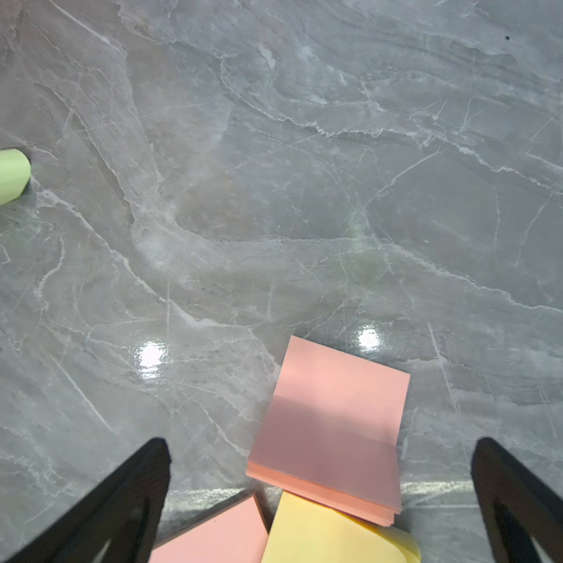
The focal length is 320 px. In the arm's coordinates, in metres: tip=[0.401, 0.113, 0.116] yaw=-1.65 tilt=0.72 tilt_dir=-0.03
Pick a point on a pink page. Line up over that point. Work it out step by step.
Pink page: pixel (229, 538)
Spot straight below the gripper: (329, 410)
Offset right in the image ~ -0.056 m
Offset up in the image ~ -0.063 m
Image right, in the arm's axes = (cos(yaw), sin(yaw)) = (cos(-1.65), sin(-1.65)) = (-0.079, -0.997)
Image up, in the arm's axes = (-sin(yaw), cos(yaw)) = (0.997, -0.079)
Move = offset right * image right + offset up * image up = -0.056 * (-0.079, -0.997) + (-0.063) * (0.997, -0.079) = (-0.058, 0.061) m
Goal = tip + move = (0.401, 0.113) + (-0.058, 0.061) = (0.343, 0.174) m
Distance to move = sqrt((-0.058)**2 + 0.061**2) = 0.084 m
Lined up before the move (within 0.02 m)? 0.084 >= 0.02, so no
